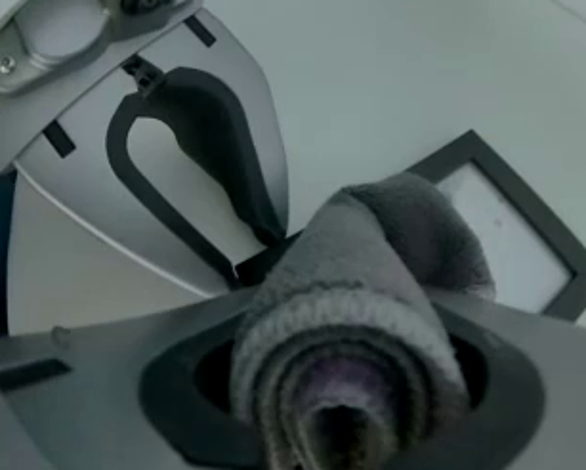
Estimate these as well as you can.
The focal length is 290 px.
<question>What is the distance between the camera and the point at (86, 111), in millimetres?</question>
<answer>Somewhere near 90 millimetres.</answer>
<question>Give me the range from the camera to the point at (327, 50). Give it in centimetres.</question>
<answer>Depth: 20.4 centimetres.</answer>
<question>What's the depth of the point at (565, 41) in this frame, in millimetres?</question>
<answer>Roughly 156 millimetres.</answer>
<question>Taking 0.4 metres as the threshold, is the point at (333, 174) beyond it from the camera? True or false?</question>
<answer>False.</answer>
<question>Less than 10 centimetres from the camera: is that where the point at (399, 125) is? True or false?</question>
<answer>False.</answer>
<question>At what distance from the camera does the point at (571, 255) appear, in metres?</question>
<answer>About 0.114 metres from the camera.</answer>
